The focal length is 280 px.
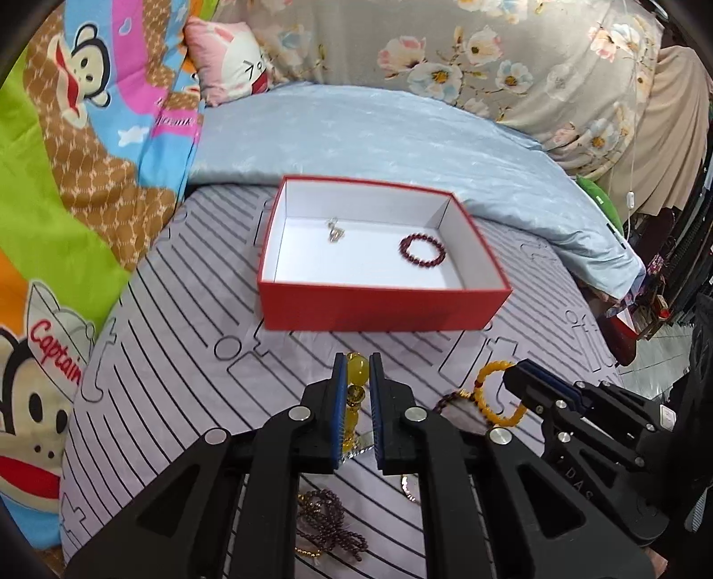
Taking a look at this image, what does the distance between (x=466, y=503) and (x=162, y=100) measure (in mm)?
700

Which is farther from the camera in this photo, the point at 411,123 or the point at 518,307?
the point at 411,123

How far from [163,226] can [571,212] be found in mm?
893

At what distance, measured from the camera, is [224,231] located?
32.2 cm

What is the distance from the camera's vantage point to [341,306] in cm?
22.2

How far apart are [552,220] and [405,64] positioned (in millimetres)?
843

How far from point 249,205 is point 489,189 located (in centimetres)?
43.3

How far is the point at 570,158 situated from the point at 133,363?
5.044ft

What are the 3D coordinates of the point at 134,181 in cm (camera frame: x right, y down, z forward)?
(-34.2, -16.5, 29.6)

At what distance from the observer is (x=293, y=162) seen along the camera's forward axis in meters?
0.40

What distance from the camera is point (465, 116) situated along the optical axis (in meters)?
0.88

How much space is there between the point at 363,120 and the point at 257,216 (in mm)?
468

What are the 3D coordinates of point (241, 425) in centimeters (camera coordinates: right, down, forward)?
(-9.0, 10.6, 18.3)

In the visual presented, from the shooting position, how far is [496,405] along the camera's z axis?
0.22m

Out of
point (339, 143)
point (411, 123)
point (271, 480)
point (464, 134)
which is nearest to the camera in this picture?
point (271, 480)

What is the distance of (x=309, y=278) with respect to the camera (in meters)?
0.29

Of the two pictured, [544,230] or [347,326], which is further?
[544,230]

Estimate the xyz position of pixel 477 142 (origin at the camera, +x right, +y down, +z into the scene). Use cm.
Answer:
(38.2, -46.5, 72.2)

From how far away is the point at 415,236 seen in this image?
1.199 ft

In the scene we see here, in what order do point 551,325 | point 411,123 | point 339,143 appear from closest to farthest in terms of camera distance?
point 551,325
point 339,143
point 411,123

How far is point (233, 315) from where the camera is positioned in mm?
246

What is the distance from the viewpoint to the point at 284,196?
1.074ft

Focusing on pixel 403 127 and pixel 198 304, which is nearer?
pixel 198 304
